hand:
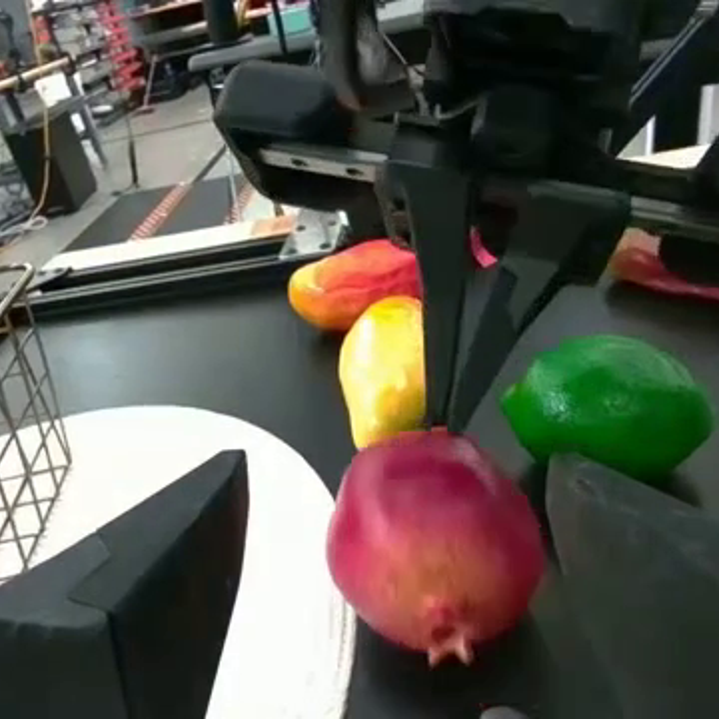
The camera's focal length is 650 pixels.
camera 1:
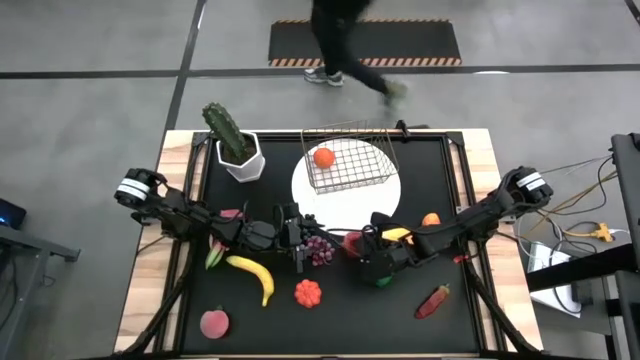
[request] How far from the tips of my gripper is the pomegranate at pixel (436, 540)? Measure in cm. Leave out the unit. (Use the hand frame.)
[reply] 9.7
